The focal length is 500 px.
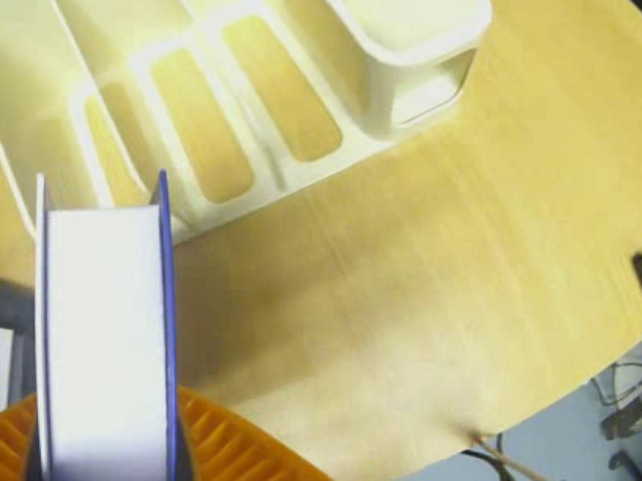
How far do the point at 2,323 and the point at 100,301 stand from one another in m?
0.343

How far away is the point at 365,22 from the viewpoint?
273 millimetres

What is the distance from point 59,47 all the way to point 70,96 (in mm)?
67

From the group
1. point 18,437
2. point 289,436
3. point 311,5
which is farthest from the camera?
point 289,436

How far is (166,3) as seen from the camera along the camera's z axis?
0.380 m

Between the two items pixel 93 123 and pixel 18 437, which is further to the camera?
pixel 93 123

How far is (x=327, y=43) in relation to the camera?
0.354 m

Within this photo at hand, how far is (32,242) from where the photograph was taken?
16.15 inches

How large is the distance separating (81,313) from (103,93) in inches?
15.86

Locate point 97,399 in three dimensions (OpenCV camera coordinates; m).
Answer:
(-0.049, 0.044, 0.102)

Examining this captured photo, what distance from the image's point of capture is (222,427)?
11.9cm

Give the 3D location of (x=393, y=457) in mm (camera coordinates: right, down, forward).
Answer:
(80, 193, 363)

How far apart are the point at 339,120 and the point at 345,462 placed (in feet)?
1.029

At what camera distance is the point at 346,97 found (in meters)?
0.402

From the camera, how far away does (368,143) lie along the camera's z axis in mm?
402

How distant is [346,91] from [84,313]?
342 millimetres

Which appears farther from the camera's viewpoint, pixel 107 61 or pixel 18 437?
pixel 107 61

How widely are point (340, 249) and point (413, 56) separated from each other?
7.13 inches

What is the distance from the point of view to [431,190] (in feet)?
1.292

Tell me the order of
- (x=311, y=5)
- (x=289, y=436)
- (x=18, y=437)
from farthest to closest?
(x=289, y=436) → (x=311, y=5) → (x=18, y=437)

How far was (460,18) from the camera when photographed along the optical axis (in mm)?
272

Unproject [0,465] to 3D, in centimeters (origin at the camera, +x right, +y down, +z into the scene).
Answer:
(-6.4, 6.2, 8.3)

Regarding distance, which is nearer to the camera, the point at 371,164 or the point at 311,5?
the point at 311,5
